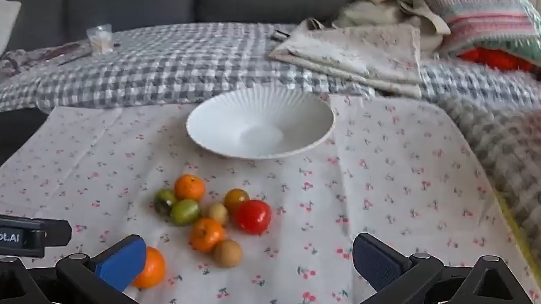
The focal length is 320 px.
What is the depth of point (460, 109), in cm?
44.2
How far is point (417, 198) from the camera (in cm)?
33.7
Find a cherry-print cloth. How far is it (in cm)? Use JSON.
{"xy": [397, 172], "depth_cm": 38.0}
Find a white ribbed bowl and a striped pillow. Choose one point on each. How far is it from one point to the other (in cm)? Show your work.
White ribbed bowl: at (260, 122), depth ≈ 48.4 cm
Striped pillow: at (484, 13), depth ≈ 53.1 cm
Difference across the image ≈ 60.2 cm
Depth difference = 53.1 − 48.4 = 4.7 cm
Distance = √(difference across the image² + depth difference²) = √(60.2² + 4.7²) = 60.4 cm
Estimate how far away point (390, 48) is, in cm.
61.4
